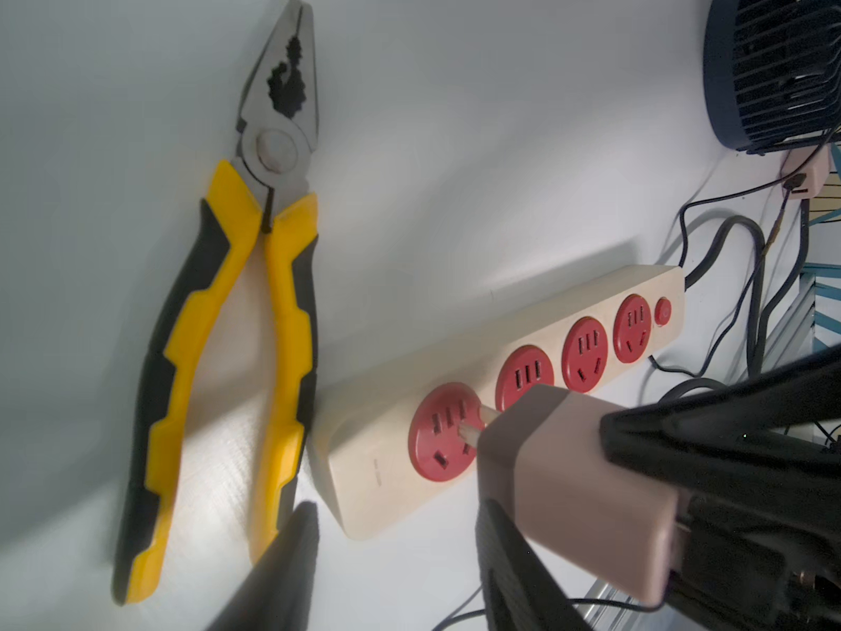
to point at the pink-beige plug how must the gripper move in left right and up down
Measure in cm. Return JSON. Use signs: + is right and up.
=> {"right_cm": 4.0, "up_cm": 1.8}
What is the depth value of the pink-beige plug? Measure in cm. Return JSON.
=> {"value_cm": 8.4}
